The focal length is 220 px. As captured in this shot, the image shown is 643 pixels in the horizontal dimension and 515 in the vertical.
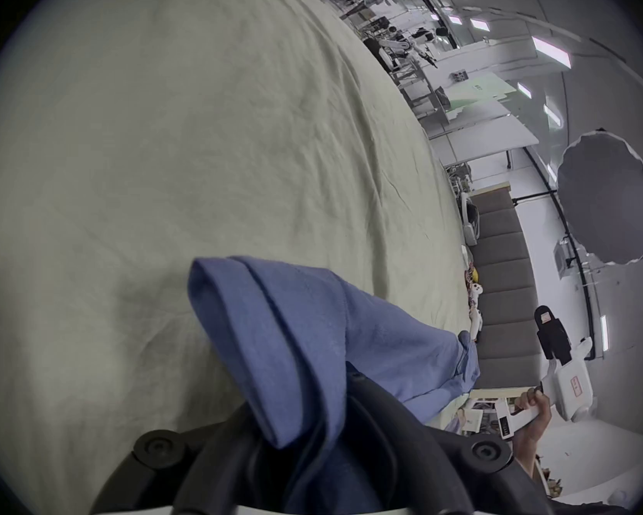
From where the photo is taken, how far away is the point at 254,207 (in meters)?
0.104

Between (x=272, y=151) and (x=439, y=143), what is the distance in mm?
3701

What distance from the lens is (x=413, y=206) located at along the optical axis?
327 mm

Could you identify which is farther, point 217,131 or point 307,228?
point 307,228

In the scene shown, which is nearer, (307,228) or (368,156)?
(307,228)

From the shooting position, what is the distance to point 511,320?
2.449ft

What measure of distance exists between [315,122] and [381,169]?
0.387ft

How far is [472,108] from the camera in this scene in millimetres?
2604

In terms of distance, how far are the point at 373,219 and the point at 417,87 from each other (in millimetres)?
5424

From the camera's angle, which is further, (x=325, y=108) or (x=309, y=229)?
(x=325, y=108)

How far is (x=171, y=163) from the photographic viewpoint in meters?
0.074

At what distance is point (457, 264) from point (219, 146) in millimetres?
737

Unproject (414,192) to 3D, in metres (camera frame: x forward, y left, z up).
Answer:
(0.355, -0.164, 0.116)

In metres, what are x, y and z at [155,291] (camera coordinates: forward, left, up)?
(0.063, 0.059, -0.011)

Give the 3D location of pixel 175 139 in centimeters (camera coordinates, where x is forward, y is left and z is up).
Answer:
(7.5, 6.6, 5.4)

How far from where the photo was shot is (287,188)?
0.404 ft

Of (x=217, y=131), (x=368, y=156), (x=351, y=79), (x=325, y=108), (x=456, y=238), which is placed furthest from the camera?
(x=456, y=238)

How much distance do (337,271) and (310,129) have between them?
111mm

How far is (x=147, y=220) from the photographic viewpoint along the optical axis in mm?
65

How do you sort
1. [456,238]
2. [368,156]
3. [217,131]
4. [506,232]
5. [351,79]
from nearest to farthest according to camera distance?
[217,131] < [368,156] < [351,79] < [456,238] < [506,232]

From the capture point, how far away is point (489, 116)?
2304mm

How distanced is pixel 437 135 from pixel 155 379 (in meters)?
4.043

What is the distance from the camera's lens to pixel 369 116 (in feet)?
0.900
